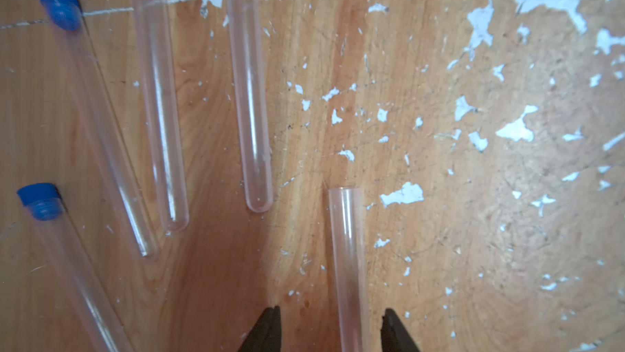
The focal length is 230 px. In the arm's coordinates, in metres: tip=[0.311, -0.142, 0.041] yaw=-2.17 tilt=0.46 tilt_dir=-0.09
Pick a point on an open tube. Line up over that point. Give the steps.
Open tube: pixel (347, 257)
Where the gripper would land: (346, 288)
Offset right in the picture ≈ 0.001 m
Offset up in the picture ≈ 0.016 m
Picture right, in the arm's axes = (cos(yaw), sin(yaw)) = (cos(-2.17), sin(-2.17)) = (-0.564, -0.826)
Picture up, in the arm's axes = (-sin(yaw), cos(yaw)) = (0.826, -0.564)
Move = offset right × picture right + offset up × picture up = 0.001 × (-0.564, -0.826) + 0.016 × (0.826, -0.564) = (0.013, -0.010) m
Goal = tip + move = (0.311, -0.142) + (0.013, -0.010) = (0.324, -0.152) m
Distance to move = √(0.013² + (-0.010)²) = 0.016 m
Already lined up (within 0.02 m)? 0.016 < 0.02, so yes
